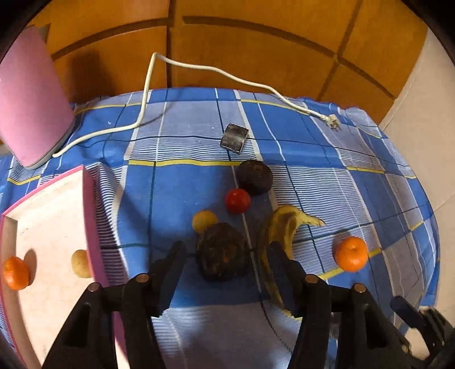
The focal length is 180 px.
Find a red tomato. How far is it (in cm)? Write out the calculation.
Location: (237, 200)
Edge pixels: (237, 214), (239, 188)
Span in pixels = sqrt((239 - 237)^2 + (214 - 188)^2) = 26 px
True span: about 2.5 cm
Depth = focal length * true span / span in pixels = 180 * 2.5 / 26 = 17.3 cm
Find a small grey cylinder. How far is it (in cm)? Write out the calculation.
Location: (234, 137)
Edge pixels: (223, 132), (245, 143)
Span in pixels = sqrt((245 - 223)^2 + (143 - 132)^2) = 25 px
True span: about 2.9 cm
Depth = focal length * true span / span in pixels = 180 * 2.9 / 25 = 20.9 cm
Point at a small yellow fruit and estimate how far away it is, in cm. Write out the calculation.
Location: (204, 221)
Edge pixels: (192, 227), (214, 213)
Span in pixels = sqrt((214 - 192)^2 + (227 - 213)^2) = 26 px
True span: about 2.4 cm
Depth = focal length * true span / span in pixels = 180 * 2.4 / 26 = 16.6 cm
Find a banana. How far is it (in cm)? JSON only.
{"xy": [280, 236], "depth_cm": 14.9}
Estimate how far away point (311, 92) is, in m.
0.36
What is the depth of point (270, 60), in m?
0.29
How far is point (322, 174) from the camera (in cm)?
23.8
